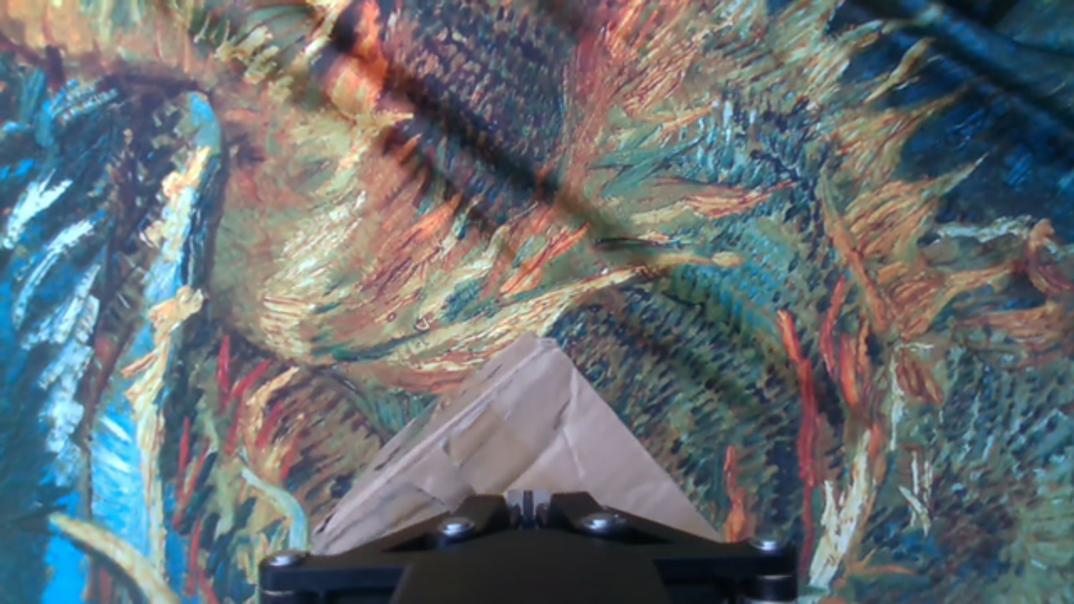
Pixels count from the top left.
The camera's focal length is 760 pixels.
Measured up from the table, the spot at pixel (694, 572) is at 29.5 centimeters.
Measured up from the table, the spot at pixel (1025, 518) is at 0.0 centimeters.
